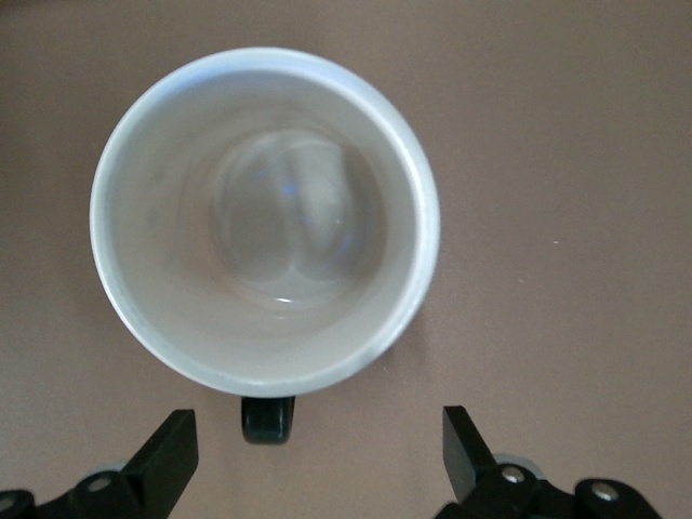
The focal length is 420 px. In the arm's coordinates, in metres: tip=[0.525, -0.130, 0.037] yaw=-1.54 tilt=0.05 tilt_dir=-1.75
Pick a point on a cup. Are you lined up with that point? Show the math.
Cup: pixel (265, 215)
Going straight down, the gripper lands at: (321, 371)
Error right in the image ≈ -0.025 m
Error up in the image ≈ 0.077 m
Image right, in the arm's axes = (cos(yaw), sin(yaw)) = (cos(-1.54), sin(-1.54)) = (0.031, -1.000)
Image up, in the arm's axes = (-sin(yaw), cos(yaw)) = (1.000, 0.031)
Move = error right × image right + error up × image up = -0.025 × (0.031, -1.000) + 0.077 × (1.000, 0.031) = (0.076, 0.027) m
Goal = tip + move = (0.525, -0.130) + (0.076, 0.027) = (0.601, -0.103) m
Length of the move = √(0.076² + 0.027²) = 0.081 m
Lined up (within 0.02 m)? 0.081 ≥ 0.02, so no
